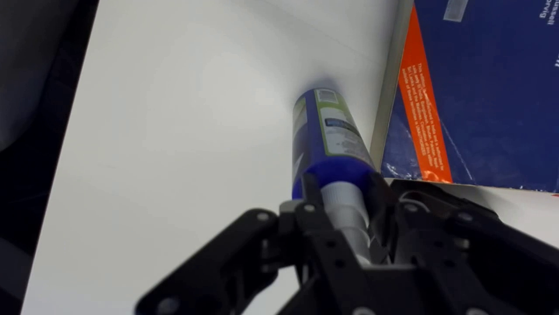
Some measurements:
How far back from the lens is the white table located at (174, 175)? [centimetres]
38.3 centimetres

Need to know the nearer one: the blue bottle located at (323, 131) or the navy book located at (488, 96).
the blue bottle

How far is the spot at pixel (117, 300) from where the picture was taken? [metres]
0.481 metres

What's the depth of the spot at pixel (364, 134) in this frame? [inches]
13.3 inches

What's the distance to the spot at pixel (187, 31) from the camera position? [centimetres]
31.2 centimetres

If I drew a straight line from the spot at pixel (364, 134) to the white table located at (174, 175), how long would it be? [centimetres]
22.4 centimetres

